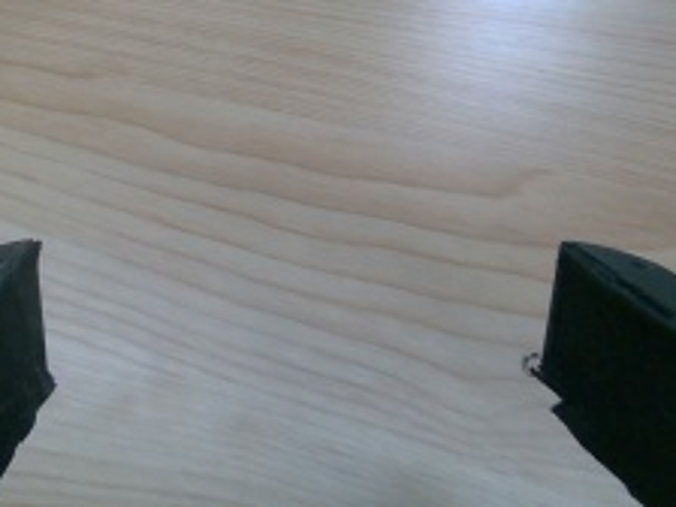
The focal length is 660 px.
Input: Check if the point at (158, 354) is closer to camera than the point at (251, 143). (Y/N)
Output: Y
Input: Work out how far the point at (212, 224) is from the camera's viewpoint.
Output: 6.7 inches
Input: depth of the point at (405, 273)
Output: 6.6 inches
